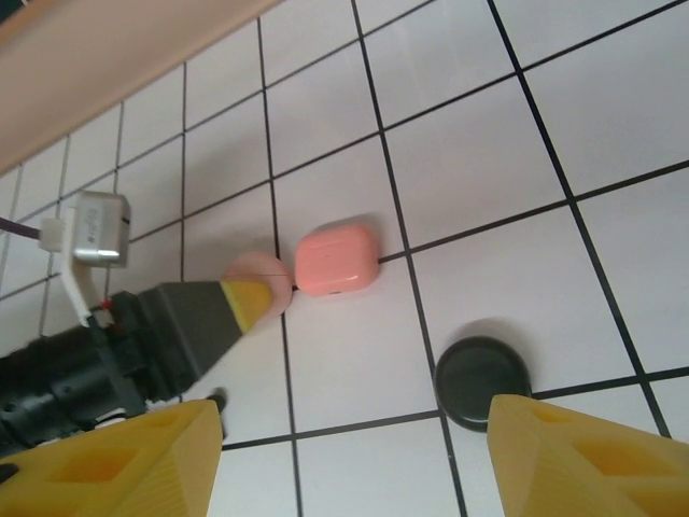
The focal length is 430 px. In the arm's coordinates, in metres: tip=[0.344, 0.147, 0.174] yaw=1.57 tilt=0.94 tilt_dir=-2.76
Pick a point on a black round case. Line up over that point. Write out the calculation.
Black round case: at (482, 382)
Spot straight below the gripper: (491, 428)
Error right in the image ≈ 0.002 m
Error up in the image ≈ 0.022 m
Image right, in the arm's axes = (cos(yaw), sin(yaw)) = (cos(1.57), sin(1.57)) = (0.001, 1.000)
Image up, in the arm's axes = (-sin(yaw), cos(yaw)) = (-1.000, 0.001)
Move = error right * image right + error up * image up = 0.002 * (0.001, 1.000) + 0.022 * (-1.000, 0.001) = (-0.022, 0.002) m
Goal = tip + move = (0.344, 0.147) + (-0.022, 0.002) = (0.322, 0.149) m
Distance to move = sqrt((-0.022)^2 + 0.002^2) = 0.022 m
Lined up already (within 0.02 m)? 0.022 >= 0.02, so no
